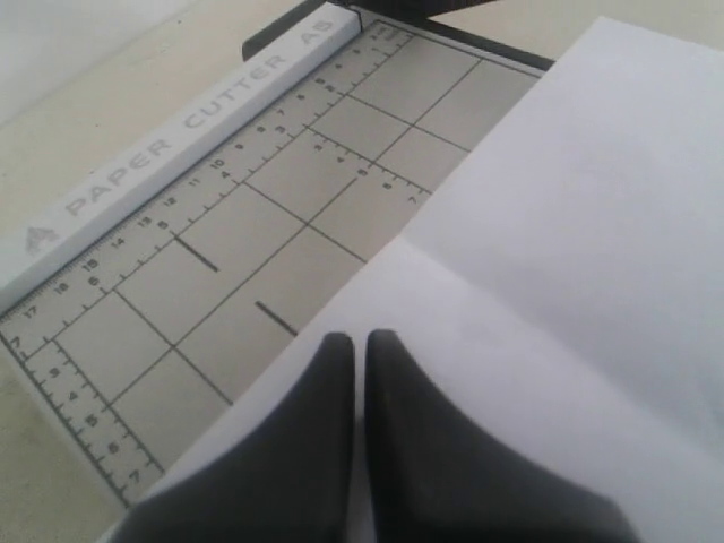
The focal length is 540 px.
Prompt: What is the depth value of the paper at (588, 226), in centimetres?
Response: 14.6 centimetres

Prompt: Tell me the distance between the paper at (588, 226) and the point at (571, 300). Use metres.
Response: 0.024 metres

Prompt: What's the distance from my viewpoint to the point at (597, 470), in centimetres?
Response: 11.2 centimetres

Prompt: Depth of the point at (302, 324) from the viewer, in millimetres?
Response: 146 millimetres

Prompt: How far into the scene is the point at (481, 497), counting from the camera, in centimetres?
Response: 5.9 centimetres

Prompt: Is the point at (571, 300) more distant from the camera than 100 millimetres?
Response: yes

